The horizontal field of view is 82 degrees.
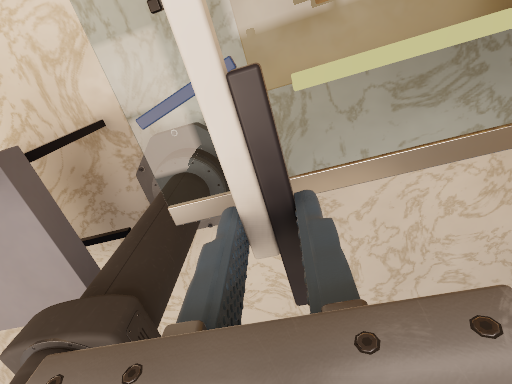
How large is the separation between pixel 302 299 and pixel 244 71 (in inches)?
4.83

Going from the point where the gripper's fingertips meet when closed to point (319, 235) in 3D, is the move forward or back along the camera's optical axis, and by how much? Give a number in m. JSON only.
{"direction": "back", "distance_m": 0.045}

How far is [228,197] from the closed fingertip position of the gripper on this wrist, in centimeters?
23.1

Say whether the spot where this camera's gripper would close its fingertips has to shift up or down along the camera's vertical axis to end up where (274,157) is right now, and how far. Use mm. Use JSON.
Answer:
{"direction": "up", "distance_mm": 27}

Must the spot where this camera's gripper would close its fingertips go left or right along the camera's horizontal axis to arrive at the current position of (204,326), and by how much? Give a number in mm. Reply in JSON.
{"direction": "left", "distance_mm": 23}

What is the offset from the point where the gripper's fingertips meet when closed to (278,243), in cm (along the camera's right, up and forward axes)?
(0.3, -1.4, -0.6)

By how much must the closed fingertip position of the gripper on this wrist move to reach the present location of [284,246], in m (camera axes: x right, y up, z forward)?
(0.006, -0.016, -0.006)

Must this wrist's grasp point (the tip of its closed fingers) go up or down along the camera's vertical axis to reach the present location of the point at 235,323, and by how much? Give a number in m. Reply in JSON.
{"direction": "down", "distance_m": 0.035}

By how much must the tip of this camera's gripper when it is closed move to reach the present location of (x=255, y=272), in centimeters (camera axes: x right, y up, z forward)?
(-1.1, -39.3, 131.5)

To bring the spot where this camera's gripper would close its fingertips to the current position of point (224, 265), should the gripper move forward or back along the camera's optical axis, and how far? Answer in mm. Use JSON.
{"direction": "back", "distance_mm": 43}

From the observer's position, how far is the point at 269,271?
57.54 inches

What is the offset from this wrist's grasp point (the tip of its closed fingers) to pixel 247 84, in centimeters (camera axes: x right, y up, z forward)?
(-1.1, 5.4, -4.0)

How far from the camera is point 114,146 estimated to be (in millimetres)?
1201

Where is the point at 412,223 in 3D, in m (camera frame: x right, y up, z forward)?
(0.698, -0.141, 1.302)

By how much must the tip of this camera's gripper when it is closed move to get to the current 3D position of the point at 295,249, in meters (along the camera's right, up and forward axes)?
(0.012, -0.017, -0.005)

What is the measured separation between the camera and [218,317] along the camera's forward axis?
0.294 ft

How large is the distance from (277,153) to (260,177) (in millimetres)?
14

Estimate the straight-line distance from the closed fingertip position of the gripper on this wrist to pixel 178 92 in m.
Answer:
0.22

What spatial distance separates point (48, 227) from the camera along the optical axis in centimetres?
77.2
